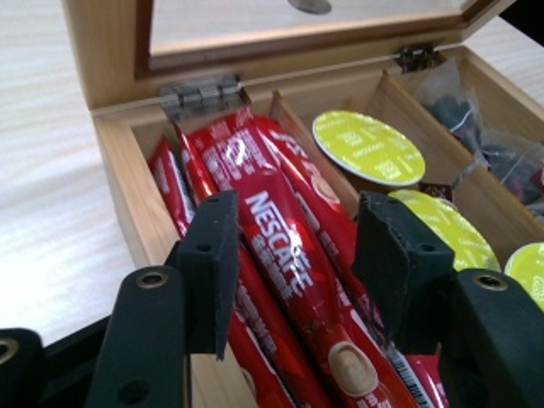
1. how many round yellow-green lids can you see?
three
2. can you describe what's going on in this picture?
an open wooden box with dividers sits on a pale surface, holding red nescafe sticks, round items with yellow-green lids and some clear sachets. a black gripper reaches in from the bottom, with its two fingers on either side of a nescafe stick.
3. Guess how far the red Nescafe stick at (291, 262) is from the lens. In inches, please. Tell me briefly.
Roughly 4.5 inches from the viewpoint.
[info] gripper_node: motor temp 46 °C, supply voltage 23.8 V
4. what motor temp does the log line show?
46 °c
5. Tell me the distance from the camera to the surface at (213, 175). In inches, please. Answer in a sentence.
Its depth is about 5.6 inches.
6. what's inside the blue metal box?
the box is actually wooden, and it holds red nescafe sticks, round yellow-green lidded items and clear sachets.
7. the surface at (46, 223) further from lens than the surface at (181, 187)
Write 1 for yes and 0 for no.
1
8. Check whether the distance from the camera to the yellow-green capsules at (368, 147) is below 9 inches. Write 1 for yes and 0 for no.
1
